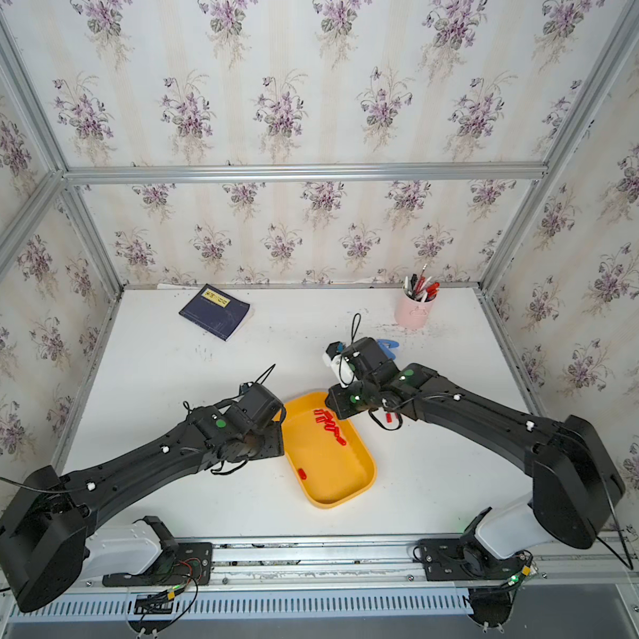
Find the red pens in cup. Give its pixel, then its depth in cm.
(420, 287), 108.6 cm
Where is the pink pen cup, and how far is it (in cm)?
(410, 315), 107.6 cm
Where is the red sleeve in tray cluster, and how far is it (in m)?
(322, 416), 0.944 m
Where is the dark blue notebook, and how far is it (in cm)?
(223, 314), 114.1 cm
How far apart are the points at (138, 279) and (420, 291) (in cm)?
86.7
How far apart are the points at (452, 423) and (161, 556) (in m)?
0.504
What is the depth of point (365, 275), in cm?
124.6
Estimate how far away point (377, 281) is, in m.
1.271
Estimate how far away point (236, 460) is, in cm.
72.9
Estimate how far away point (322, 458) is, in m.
0.891
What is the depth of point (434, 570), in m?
0.737
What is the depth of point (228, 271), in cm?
122.6
